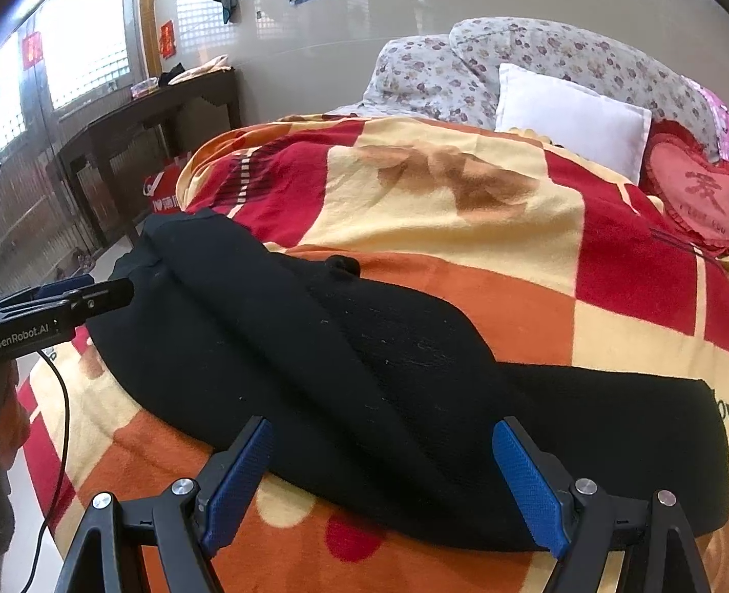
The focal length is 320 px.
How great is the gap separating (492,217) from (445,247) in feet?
0.15

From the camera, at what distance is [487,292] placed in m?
0.22

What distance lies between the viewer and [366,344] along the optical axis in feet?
0.51

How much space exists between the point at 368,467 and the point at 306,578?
66 millimetres

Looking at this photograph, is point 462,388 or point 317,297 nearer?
point 462,388

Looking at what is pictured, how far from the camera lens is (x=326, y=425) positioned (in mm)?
149

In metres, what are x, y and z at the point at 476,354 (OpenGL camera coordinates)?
(0.056, -0.028, -0.150)

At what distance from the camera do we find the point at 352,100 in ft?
3.96

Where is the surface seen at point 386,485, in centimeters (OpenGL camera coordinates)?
(0.9, -8.6, -12.6)

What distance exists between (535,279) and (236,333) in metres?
0.22

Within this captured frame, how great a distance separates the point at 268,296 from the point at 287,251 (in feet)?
0.36

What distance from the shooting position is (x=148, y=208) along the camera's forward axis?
4.726ft

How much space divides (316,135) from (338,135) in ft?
0.10

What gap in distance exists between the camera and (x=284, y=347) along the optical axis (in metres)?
0.16

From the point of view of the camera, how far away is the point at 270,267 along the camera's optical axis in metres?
0.21

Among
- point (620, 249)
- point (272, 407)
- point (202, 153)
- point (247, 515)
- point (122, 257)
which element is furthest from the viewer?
point (202, 153)

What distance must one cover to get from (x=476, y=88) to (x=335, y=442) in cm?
89.3

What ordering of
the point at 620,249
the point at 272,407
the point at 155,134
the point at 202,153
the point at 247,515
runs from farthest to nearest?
the point at 155,134, the point at 202,153, the point at 620,249, the point at 272,407, the point at 247,515

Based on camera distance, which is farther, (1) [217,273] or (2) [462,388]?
(1) [217,273]

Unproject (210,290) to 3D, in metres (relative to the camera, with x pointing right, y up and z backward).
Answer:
(-0.111, 0.007, -0.211)

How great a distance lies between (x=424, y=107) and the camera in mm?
776

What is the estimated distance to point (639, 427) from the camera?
124 millimetres
